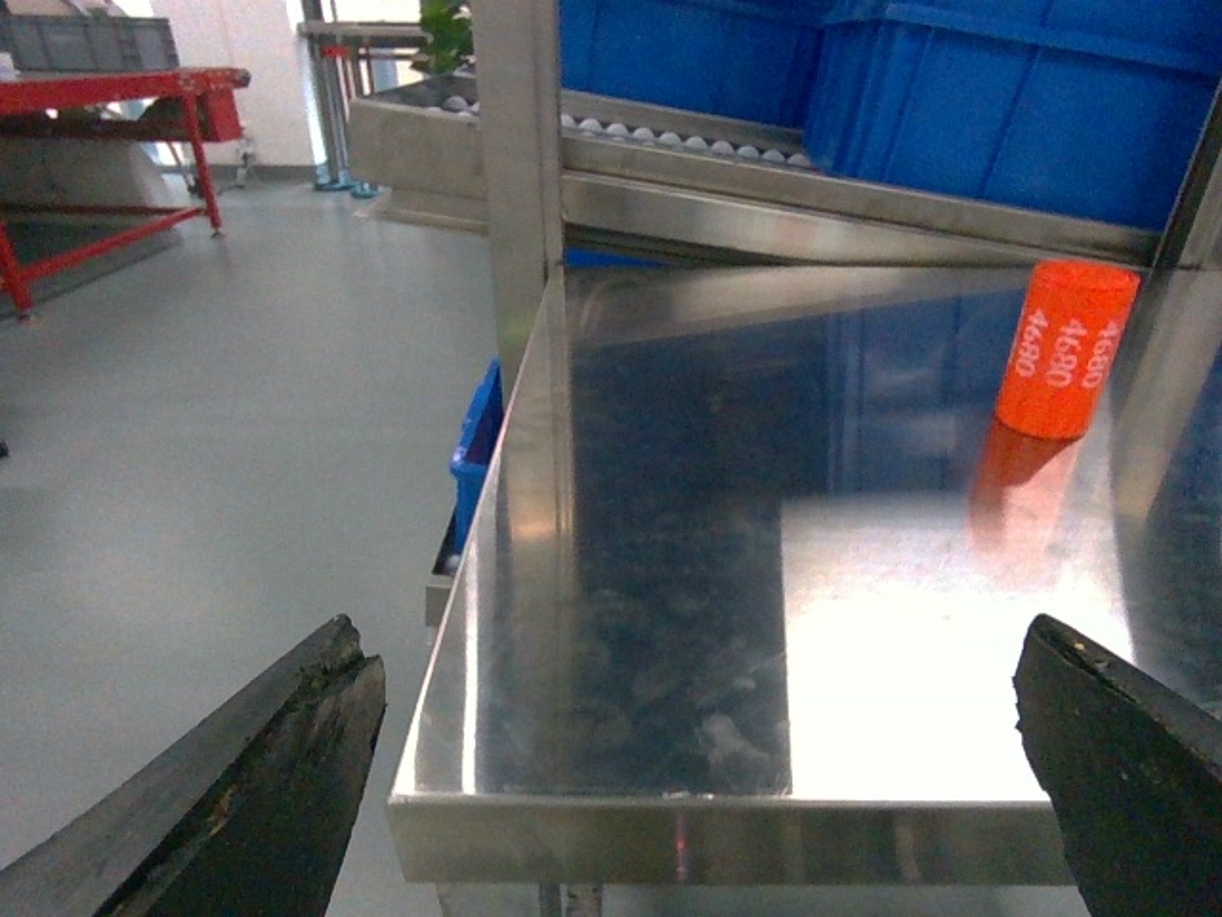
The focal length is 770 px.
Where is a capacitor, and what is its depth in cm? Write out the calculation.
Location: (1064, 350)
Edges: (1032, 439), (1091, 263)
Apparent span = sqrt((1091 - 1032)^2 + (439 - 263)^2) = 186 px
Actual span ≈ 9.4 cm
Distance from the camera = focal length * actual span / apparent span = 770 * 9.4 / 186 = 38.9 cm
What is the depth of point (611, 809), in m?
0.216
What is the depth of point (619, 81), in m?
1.143
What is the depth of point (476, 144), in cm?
68.8
